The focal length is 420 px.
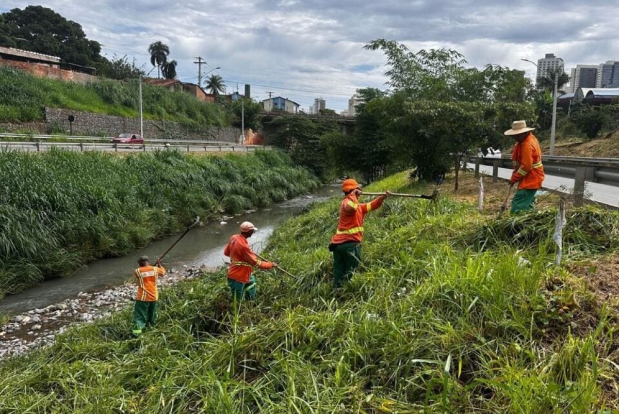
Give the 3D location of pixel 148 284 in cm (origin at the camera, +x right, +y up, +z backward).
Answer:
(-250, -120, -652)

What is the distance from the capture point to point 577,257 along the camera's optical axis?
4.12 meters

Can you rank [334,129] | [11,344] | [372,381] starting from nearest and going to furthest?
[372,381], [11,344], [334,129]

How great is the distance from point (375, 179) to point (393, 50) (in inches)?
595

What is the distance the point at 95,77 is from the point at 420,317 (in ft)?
150

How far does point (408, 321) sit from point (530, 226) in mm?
2135

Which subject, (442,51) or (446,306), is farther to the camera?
(442,51)

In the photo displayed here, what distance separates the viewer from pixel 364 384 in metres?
3.16

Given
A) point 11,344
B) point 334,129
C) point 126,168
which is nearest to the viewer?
point 11,344

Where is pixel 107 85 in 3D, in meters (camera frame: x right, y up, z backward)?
(-19.44, 11.67, -40.38)

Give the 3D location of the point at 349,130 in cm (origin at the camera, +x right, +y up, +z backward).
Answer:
(574, 1100, -6034)

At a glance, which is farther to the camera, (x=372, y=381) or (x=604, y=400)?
(x=372, y=381)

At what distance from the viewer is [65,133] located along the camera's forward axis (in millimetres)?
31375

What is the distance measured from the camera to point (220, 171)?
23.4m

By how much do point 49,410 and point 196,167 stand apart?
18679mm

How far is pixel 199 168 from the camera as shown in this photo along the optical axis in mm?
21922

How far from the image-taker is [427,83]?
12336mm

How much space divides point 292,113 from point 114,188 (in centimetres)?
4622

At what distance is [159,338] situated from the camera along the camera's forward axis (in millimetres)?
5043

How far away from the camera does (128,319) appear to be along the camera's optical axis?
22.7 feet

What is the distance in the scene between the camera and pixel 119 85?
137ft

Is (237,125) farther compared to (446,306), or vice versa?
(237,125)

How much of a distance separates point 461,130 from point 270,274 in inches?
252
